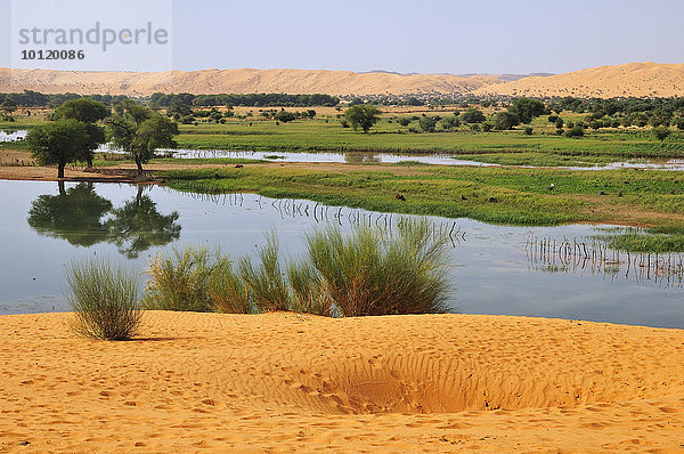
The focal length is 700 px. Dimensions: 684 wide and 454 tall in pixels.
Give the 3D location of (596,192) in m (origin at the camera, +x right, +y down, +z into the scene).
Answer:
(13.32, -1.82, 36.44)

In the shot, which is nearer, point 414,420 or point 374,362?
point 414,420

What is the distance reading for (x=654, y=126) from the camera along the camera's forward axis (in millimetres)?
71938

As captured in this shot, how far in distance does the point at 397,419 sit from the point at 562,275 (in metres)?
15.4

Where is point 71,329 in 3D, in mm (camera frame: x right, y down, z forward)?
(-5115, 1927, 13172)

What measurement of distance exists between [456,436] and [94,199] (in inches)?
1383

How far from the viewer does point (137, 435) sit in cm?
698

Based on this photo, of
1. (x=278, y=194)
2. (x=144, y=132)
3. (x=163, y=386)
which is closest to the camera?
(x=163, y=386)

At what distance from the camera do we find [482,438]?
22.7 feet

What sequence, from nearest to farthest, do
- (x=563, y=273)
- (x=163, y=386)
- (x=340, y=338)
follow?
(x=163, y=386) → (x=340, y=338) → (x=563, y=273)

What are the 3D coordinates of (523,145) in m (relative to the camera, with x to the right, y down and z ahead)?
(16.10, -7.22, 61.75)

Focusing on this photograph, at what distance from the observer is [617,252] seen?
2452cm

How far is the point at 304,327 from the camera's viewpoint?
13.1m

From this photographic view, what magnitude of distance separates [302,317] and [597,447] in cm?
852

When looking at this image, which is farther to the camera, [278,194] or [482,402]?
[278,194]

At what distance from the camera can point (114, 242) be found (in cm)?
2778

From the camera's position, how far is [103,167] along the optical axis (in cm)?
5169

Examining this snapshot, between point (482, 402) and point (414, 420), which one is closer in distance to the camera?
point (414, 420)

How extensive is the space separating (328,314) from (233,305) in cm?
234

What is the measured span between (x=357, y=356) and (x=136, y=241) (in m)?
19.3

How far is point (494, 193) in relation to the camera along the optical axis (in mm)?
35906

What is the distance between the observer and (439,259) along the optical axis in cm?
1803

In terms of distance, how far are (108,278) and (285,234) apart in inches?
640
